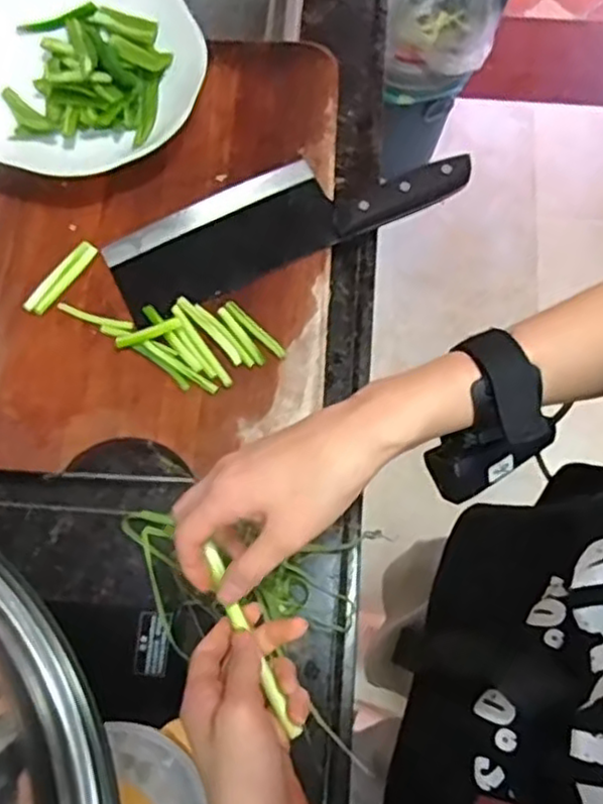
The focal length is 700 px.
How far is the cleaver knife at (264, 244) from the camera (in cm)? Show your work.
Opposite edges: (125, 303), (467, 155)
Real size across the view ≈ 29.6 cm
Size in pixels = sqrt((467 - 125)^2 + (303 - 155)^2) = 373 px
Distance from the camera = focal length * real size / size in pixels = 700 * 29.6 / 373 = 55.5 cm
